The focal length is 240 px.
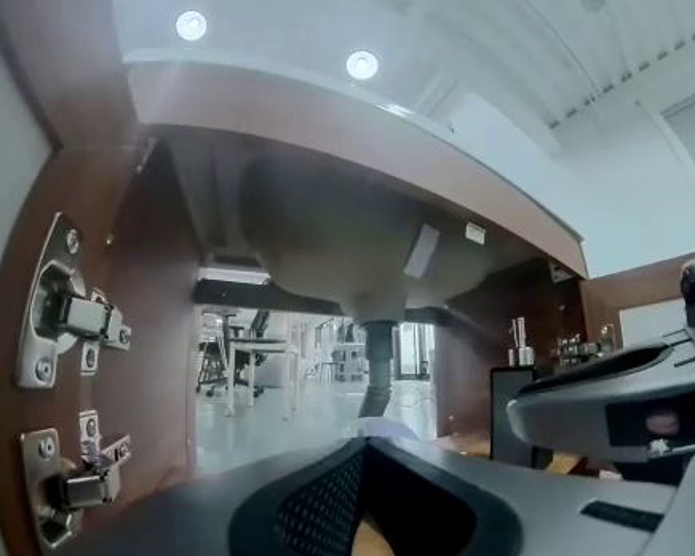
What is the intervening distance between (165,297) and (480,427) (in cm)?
58.6

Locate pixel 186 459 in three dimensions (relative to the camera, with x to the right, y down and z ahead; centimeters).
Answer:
(-26.1, 27.0, 27.2)

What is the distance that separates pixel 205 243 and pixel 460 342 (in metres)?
0.555

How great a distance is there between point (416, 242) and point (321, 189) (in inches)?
4.52

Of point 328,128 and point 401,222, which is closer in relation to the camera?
point 328,128

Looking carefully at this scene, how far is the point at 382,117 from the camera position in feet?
0.574

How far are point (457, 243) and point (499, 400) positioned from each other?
0.196 meters

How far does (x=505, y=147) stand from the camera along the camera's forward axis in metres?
2.649

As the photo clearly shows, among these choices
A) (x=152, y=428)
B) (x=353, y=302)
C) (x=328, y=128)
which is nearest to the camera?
(x=328, y=128)

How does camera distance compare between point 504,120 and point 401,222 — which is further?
point 504,120

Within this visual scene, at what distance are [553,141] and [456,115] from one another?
214.8cm

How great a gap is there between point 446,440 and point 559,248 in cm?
35.8

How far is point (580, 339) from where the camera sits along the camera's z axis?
0.879 feet

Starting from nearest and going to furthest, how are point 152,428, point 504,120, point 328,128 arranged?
point 328,128, point 152,428, point 504,120

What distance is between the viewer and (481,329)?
0.463 metres

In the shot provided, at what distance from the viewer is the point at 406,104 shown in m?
3.991

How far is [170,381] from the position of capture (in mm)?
254

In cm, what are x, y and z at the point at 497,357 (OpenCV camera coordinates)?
(29.9, 14.8, 41.0)

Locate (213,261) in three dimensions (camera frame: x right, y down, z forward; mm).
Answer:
(-255, -38, 437)

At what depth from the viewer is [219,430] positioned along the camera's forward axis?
2.673ft

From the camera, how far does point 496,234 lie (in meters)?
0.206

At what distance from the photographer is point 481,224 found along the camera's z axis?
0.196 m

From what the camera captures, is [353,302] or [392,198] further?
[353,302]
